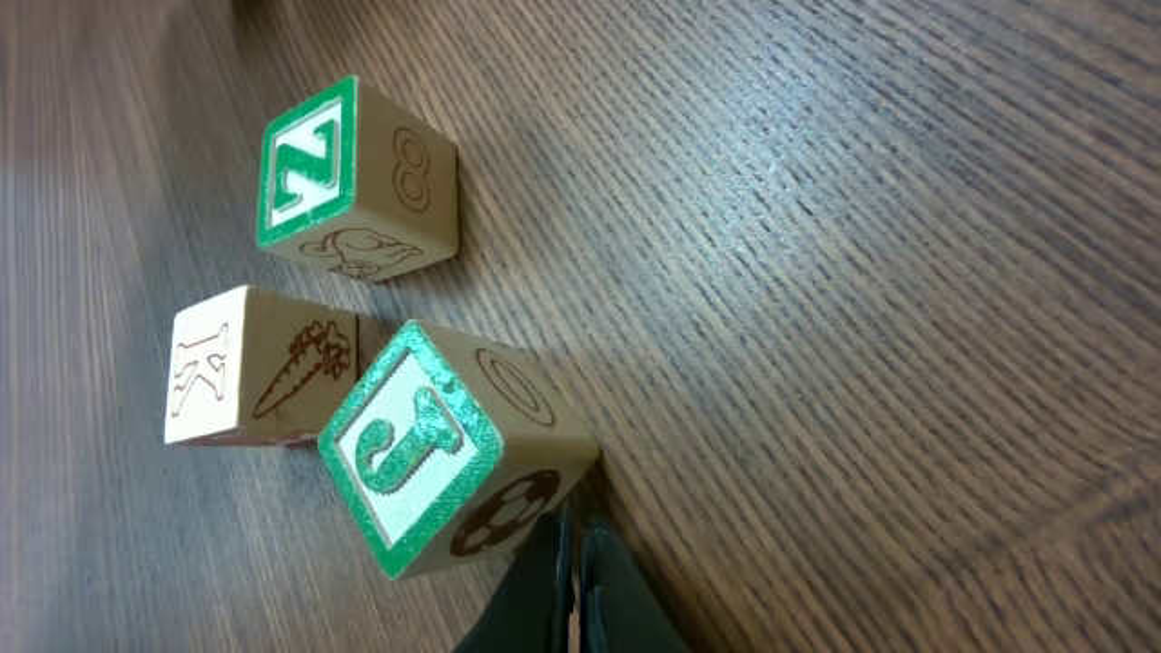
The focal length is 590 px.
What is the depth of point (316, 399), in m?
0.131
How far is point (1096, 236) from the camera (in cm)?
7.8
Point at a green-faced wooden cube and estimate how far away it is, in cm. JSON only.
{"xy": [356, 184], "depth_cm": 11.0}
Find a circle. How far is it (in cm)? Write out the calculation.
Pixel: (510, 381)
Edge pixels: (477, 349), (553, 425)
Size in pixels = sqrt((553 - 477)^2 + (425 - 349)^2) = 107 px
Physical size ≈ 1.8 cm
Distance = focal length * physical size / size in pixels = 590 * 1.8 / 107 = 9.9 cm
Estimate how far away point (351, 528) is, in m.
0.135
